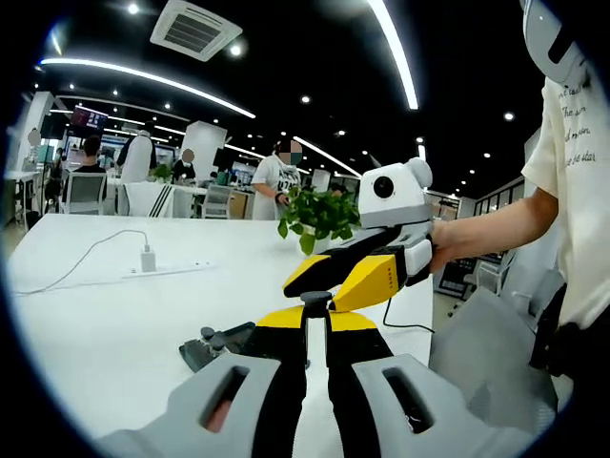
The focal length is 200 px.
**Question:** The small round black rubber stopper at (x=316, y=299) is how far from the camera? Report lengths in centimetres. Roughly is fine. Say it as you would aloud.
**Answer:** Eleven centimetres

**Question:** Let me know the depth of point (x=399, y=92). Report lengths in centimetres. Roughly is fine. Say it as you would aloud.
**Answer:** Two hundred fifty centimetres

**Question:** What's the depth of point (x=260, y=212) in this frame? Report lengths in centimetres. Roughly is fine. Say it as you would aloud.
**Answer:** One hundred seventy-eight centimetres

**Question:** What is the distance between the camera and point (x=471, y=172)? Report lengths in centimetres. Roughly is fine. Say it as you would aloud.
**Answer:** Four hundred thirty-three centimetres

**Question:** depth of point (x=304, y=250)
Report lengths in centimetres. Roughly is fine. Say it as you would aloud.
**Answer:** Seventy-eight centimetres

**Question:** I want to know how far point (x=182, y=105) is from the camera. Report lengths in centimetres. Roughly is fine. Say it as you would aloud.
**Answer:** Three hundred eighty centimetres

